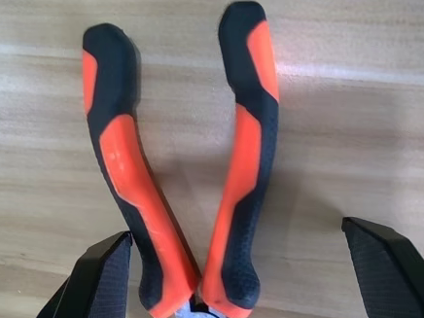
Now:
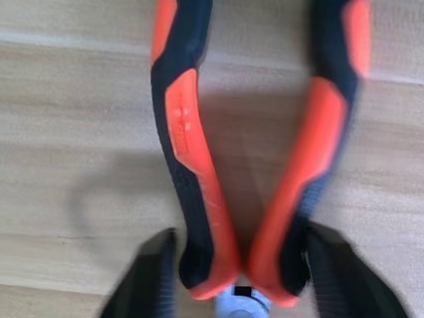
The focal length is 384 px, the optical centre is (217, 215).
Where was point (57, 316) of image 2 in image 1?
out of view
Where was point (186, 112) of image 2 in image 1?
moved
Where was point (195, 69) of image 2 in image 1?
moved
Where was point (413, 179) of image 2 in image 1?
out of view
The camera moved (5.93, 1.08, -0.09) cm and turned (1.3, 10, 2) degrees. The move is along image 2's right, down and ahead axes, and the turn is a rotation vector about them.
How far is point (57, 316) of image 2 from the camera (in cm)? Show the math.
Same point in image 1: out of view, so can't triangulate
Estimated depth ≈ 14.3 cm
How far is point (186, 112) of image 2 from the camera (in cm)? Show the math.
Same point in image 1: it moved, so can't triangulate
Estimated depth ≈ 11.3 cm
